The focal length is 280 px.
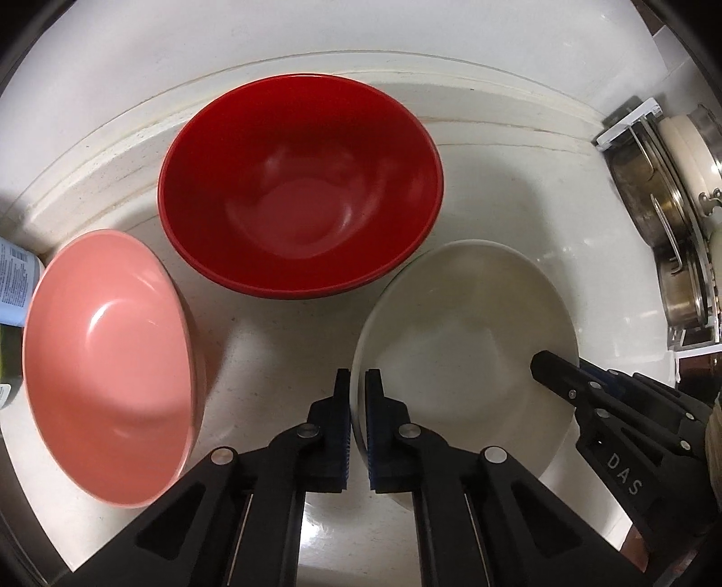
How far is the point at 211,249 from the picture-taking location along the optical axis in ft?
0.33

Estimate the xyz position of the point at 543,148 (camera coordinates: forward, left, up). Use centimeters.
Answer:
(22.9, -21.4, 18.0)

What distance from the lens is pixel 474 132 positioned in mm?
204

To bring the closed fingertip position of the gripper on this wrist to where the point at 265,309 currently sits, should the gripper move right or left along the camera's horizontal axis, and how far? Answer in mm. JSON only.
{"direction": "left", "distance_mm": 50}

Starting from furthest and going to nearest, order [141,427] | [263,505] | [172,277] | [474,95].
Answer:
[474,95] > [172,277] > [141,427] > [263,505]

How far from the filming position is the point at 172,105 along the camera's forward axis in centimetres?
10.5

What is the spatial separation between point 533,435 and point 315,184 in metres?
0.19

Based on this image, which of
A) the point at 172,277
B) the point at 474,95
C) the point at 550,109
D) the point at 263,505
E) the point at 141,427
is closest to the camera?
the point at 263,505

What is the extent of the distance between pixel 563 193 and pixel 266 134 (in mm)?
286

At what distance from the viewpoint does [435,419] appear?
0.14 meters

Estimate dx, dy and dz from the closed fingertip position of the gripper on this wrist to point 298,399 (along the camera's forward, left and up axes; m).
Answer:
(0.009, 0.031, -0.016)

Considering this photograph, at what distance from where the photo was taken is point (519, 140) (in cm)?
21.9

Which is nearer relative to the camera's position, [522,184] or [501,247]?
[501,247]

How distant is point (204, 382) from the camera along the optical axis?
98 mm

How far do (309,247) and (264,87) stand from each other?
3.61 inches

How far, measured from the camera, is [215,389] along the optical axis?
0.13 m

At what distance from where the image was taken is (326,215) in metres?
0.15

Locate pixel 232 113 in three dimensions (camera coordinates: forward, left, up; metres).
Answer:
(0.103, 0.062, 0.095)

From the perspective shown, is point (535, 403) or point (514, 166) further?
point (514, 166)

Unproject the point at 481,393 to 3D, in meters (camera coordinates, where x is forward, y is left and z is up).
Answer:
(0.150, -0.075, -0.053)

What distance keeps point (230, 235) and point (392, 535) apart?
199 mm

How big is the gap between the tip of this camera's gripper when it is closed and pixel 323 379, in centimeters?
2.3

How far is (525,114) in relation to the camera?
0.20 metres

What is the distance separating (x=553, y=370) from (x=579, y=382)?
1.9cm

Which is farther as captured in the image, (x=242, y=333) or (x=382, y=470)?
(x=242, y=333)

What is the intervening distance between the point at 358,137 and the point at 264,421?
0.529 ft

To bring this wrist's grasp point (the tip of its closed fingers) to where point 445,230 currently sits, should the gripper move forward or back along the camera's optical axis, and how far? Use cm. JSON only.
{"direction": "forward", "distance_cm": 4.5}
